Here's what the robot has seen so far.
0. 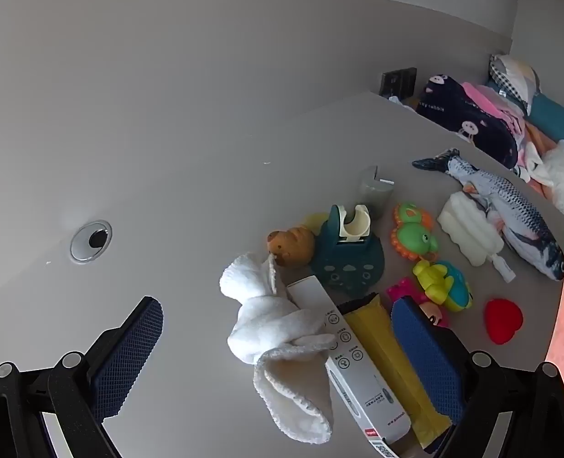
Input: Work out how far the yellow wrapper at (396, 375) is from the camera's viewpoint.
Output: ~17.4 cm
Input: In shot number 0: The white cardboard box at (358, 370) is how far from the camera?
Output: ~17.3 cm
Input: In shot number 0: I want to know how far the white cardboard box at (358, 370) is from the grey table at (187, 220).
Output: ~23.0 cm
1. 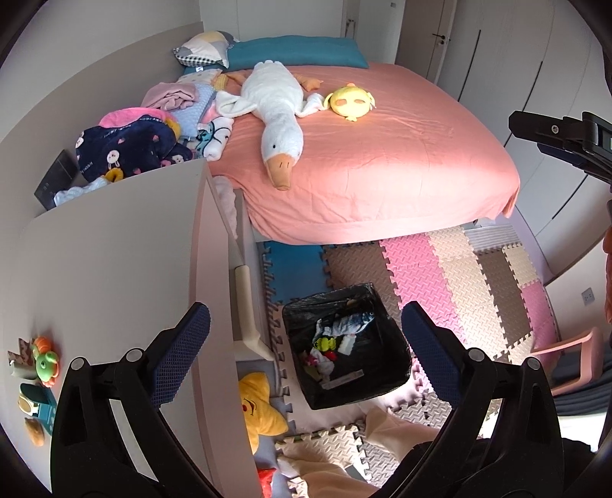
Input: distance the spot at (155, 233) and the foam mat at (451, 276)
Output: ~120.7 cm
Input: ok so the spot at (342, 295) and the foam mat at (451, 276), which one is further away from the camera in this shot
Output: the foam mat at (451, 276)
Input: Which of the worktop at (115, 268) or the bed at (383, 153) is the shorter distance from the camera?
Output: the worktop
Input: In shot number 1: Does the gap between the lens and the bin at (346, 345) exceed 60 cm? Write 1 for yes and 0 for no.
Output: 1
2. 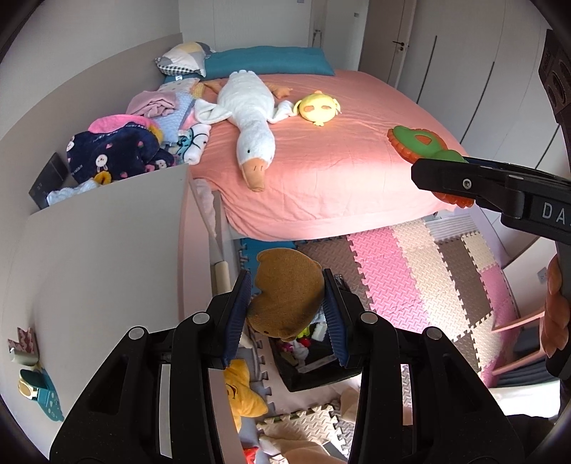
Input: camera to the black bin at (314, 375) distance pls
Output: ~67.6 cm
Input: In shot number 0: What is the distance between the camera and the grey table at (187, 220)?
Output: ~30.0 cm
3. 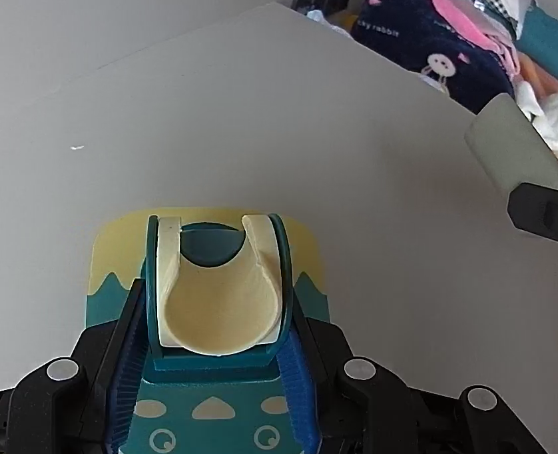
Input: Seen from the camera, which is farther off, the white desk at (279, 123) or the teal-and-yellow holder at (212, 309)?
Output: the white desk
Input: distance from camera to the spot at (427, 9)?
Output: ~56.7 cm
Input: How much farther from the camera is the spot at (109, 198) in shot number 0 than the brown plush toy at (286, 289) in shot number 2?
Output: 21.2 cm
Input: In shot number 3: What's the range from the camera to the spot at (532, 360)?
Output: ~23.9 cm
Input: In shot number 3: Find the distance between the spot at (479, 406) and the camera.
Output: ~7.0 cm
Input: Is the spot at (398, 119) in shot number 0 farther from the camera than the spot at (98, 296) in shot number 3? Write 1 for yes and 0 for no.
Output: 1
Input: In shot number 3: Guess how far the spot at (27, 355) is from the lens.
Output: ~16.5 cm
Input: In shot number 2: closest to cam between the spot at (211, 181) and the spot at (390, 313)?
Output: the spot at (211, 181)
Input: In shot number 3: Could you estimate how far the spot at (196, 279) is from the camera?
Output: ~8.7 cm
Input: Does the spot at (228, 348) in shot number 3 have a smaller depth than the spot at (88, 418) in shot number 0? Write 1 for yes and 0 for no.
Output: 0
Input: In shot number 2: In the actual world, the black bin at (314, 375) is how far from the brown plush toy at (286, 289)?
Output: ~78.5 cm
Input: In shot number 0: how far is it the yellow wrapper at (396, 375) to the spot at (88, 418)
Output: ~19.5 cm
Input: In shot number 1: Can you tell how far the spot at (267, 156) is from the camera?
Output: ~66.6 cm
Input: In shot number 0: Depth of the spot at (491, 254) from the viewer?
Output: ~23.3 cm
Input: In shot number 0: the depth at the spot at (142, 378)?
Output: ~18.8 cm
